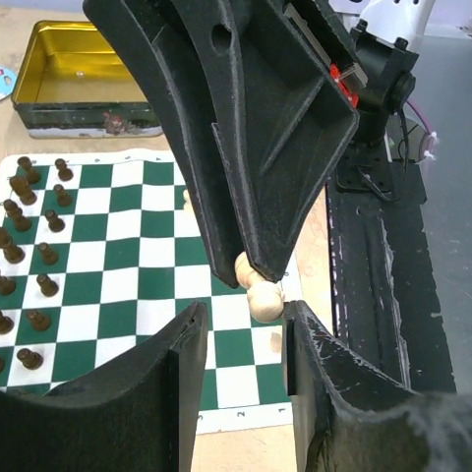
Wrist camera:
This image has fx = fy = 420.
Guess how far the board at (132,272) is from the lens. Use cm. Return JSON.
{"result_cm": 43.9}
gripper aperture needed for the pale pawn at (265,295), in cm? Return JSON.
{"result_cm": 1.1}
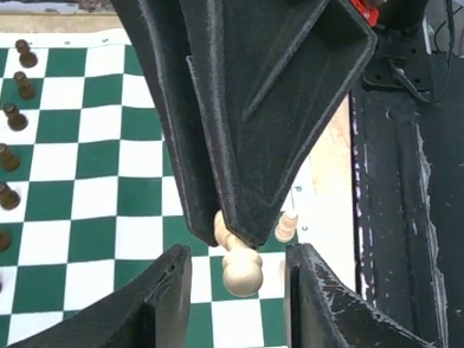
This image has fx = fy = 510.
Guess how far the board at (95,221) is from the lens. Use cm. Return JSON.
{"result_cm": 41.2}
